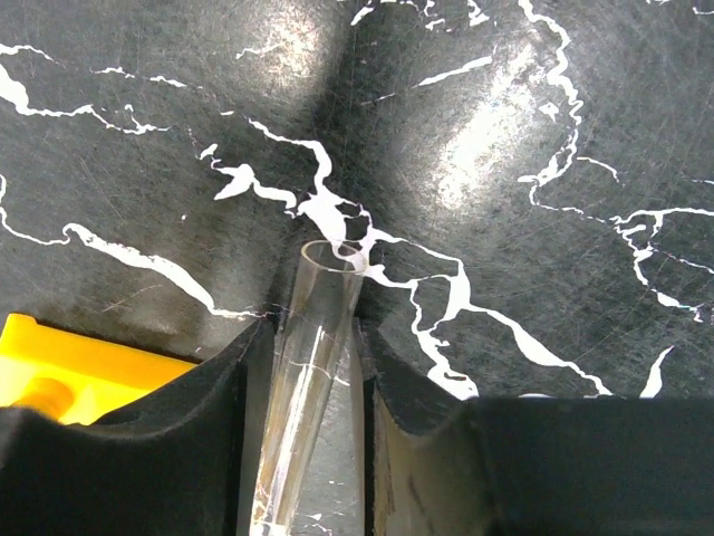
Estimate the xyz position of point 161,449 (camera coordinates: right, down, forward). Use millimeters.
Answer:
(-22, 20, 52)

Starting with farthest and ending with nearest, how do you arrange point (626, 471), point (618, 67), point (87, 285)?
1. point (87, 285)
2. point (618, 67)
3. point (626, 471)

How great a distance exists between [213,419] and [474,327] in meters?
0.097

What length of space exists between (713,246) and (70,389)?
194mm

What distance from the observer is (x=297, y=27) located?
0.370 ft

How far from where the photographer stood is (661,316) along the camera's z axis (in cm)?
15.0

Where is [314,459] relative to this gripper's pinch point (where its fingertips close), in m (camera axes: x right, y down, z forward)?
(-0.001, 0.052, 0.031)

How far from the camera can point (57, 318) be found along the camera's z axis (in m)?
0.150

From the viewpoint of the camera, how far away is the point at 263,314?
0.491 ft

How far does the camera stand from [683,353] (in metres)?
0.156

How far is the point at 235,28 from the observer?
0.113 metres

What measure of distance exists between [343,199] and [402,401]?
2.60 inches

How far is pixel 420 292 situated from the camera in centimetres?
14.6

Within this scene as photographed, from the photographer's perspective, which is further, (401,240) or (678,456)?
(401,240)

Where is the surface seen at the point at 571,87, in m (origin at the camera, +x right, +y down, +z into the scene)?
(0.052, -0.044, 0.119)

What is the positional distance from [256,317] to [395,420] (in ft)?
0.293

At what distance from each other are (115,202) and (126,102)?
1.12 inches

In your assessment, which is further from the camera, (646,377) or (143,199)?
(646,377)

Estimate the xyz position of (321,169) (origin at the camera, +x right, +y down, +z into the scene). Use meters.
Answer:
(-0.009, -0.026, 0.128)

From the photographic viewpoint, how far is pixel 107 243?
5.44 inches

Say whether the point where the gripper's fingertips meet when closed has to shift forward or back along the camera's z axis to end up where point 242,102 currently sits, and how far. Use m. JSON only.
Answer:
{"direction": "back", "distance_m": 0.028}

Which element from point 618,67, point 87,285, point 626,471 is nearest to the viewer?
point 626,471

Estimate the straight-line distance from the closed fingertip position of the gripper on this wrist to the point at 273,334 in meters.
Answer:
0.012

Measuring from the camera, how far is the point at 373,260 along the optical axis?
0.141 meters

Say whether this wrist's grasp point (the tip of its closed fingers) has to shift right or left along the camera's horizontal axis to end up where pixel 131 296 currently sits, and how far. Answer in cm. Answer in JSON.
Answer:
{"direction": "left", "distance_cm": 5.5}

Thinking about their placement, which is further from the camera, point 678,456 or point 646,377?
point 646,377

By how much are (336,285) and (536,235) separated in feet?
0.190
